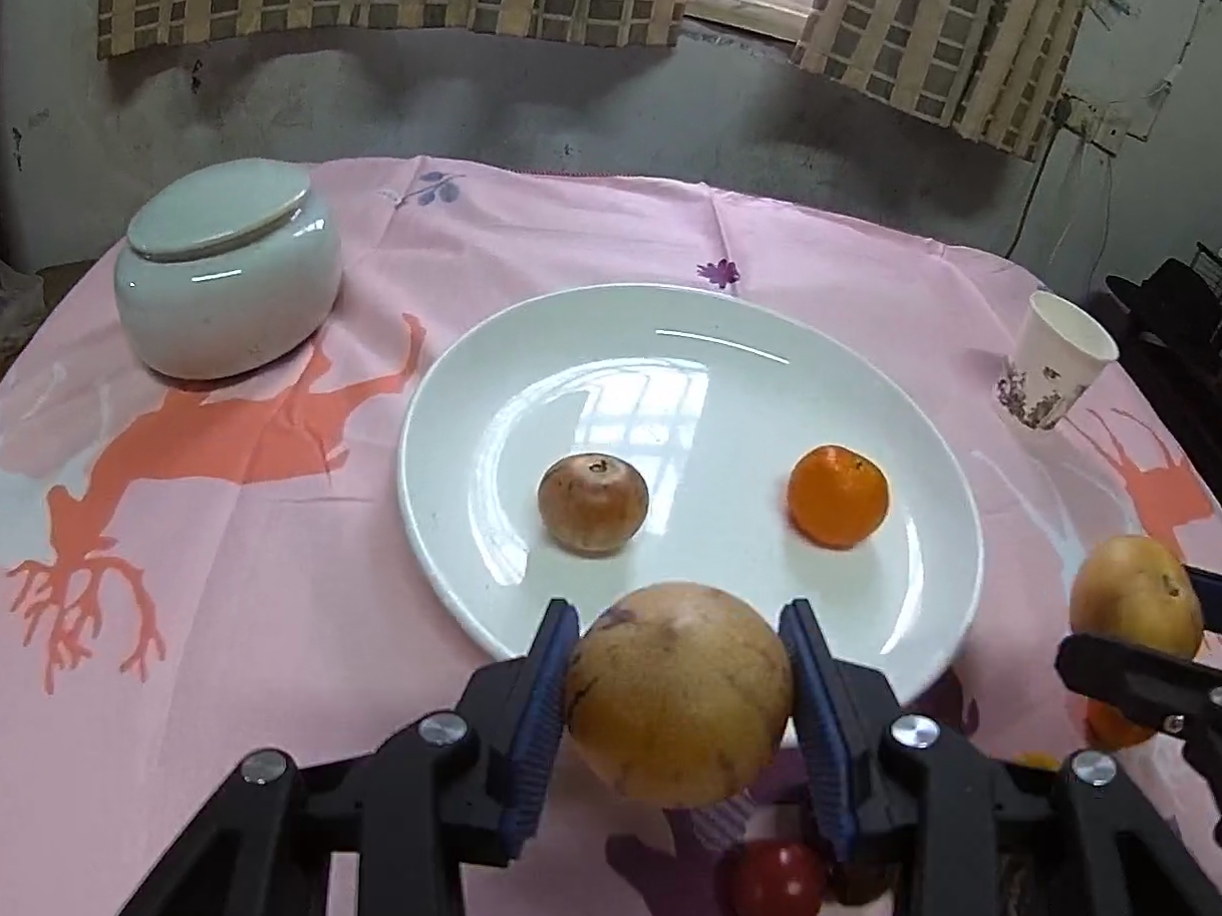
Q1. Moving the pale green lidded jar toward the white plate located at (477,382): is that a move to the left or to the right in this view?
A1. right

Q2. Pick the paper cup as your reference: is the brown fruit located at (592,503) to the left or to the right in the frame?
A2. left

Q3. quick depth q: does the brown fruit located at (592,503) need to go farther from the cam or closer to the cam to get to the paper cup?
A3. farther

Q4. Hey, quick question: would the brown fruit located at (592,503) be too wide for the gripper if the fingers open to 2 centimeters? (yes/no)
A4. yes

Q5. In comparison to the round tan fruit located at (679,690), how is the white plate located at (477,382) placed relative to the camera: closer or farther?
A5. farther

Q6. Relative to the paper cup located at (1053,362), how far left/right, up/down and forward/back is the orange located at (838,495), using the camera's directions? Use centimetres. Use signs: + is right and up and forward.
A6. (-17.2, -7.5, -8.5)

